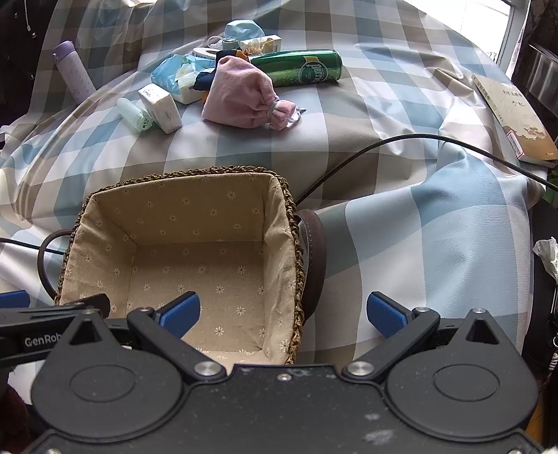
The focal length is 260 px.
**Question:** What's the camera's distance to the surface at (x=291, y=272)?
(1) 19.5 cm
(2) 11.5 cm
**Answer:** 1

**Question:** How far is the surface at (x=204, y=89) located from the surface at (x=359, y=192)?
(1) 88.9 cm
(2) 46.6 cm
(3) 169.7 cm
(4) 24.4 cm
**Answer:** 4

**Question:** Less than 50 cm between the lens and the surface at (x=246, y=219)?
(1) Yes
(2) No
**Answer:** 1

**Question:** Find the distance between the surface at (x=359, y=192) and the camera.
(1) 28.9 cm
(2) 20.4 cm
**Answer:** 1

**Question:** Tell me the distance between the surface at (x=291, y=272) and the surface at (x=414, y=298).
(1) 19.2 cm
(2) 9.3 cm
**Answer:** 2

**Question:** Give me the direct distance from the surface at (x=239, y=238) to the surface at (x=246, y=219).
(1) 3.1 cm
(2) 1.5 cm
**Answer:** 1

